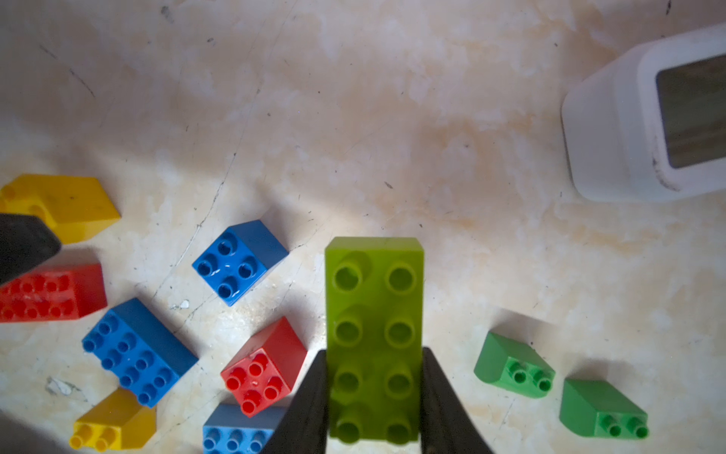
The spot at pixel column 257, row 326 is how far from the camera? Relative to the camera, the spot at pixel column 257, row 326 sits at a depth of 18.8 centimetres.
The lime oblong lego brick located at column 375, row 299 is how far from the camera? Relative to the camera, the lime oblong lego brick located at column 375, row 299 sits at a depth of 7.8 centimetres.
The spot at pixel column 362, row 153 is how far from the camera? Relative to the camera, the spot at pixel column 362, row 153 sits at a depth of 17.3 centimetres.
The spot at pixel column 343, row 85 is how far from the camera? Relative to the camera, the spot at pixel column 343, row 85 sits at a depth of 16.9 centimetres.
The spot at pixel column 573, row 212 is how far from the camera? Relative to the camera, the spot at pixel column 573, row 212 sits at a depth of 17.5 centimetres.
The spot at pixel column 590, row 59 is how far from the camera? Relative to the camera, the spot at pixel column 590, row 59 sits at a depth of 16.5 centimetres.
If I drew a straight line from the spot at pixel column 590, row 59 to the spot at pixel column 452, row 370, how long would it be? The spot at pixel column 452, row 370 lies at a distance from the spot at pixel column 590, row 59 of about 21.9 centimetres.
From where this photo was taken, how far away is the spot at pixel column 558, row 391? Looking through the camera, the spot at pixel column 558, row 391 is about 18.8 centimetres away.
